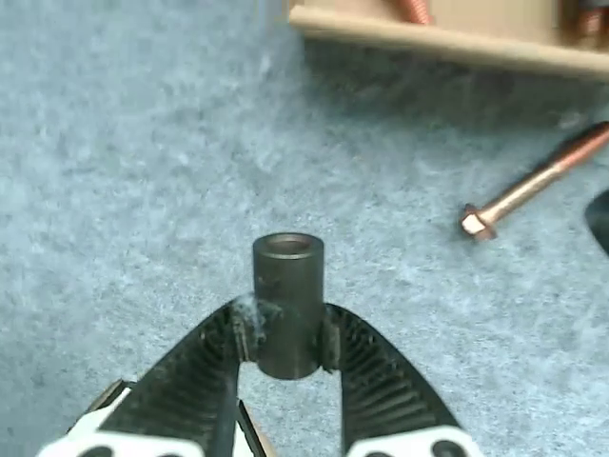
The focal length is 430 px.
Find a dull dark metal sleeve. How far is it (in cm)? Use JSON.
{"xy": [288, 259], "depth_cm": 9.7}
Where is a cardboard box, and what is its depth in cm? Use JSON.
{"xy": [463, 21], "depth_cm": 17.5}
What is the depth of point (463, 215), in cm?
20.6
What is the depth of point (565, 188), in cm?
19.8
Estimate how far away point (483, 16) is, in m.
0.174
